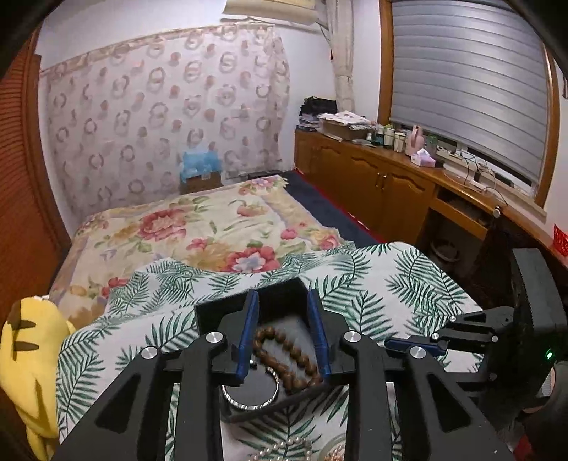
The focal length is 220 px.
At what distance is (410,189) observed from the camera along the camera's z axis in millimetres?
1154

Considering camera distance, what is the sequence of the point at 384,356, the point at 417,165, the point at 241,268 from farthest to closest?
the point at 417,165, the point at 241,268, the point at 384,356

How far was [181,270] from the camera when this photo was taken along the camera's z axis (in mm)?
597

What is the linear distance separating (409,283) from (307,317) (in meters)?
0.194

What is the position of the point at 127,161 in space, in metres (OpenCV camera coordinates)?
(-1.347, -0.686, 1.438)

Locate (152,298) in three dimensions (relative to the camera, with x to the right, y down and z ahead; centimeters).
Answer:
(-34.7, 15.0, 48.7)

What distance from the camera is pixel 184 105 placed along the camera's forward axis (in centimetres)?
145.5

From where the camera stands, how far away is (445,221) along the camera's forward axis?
120.6cm

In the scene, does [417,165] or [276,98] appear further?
[276,98]

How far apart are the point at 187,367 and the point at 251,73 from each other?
2.155 metres

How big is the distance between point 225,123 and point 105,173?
1.181 metres

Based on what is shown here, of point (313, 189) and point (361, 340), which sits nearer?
point (361, 340)

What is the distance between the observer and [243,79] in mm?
1537

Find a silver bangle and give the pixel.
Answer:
(249, 399)

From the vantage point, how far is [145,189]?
1.649 metres

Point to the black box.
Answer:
(226,309)

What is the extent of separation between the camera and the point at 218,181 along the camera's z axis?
69.13 inches

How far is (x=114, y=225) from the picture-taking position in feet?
3.007

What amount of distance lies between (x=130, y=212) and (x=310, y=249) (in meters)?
1.029
